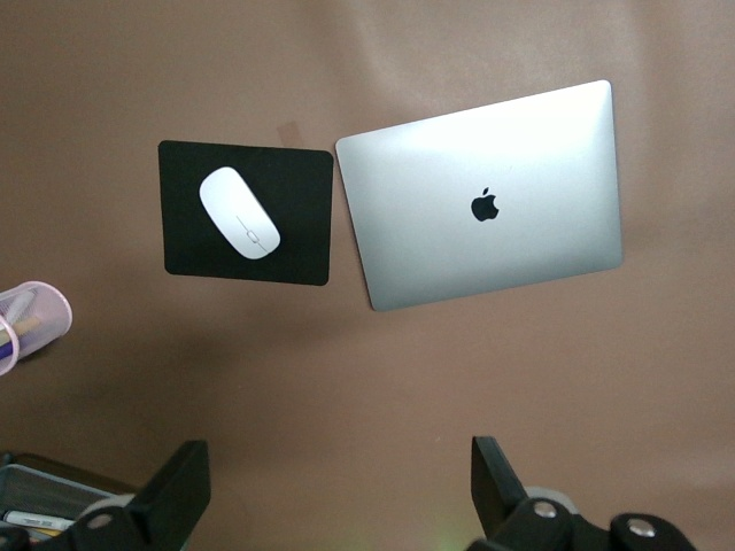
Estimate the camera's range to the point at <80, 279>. The point at <80, 279> sits about 0.568m away.
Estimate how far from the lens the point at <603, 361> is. I'd say 0.562m.
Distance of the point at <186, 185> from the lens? It's roughly 0.525m from the lens.
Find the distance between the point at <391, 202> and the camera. Roughly 0.513m.
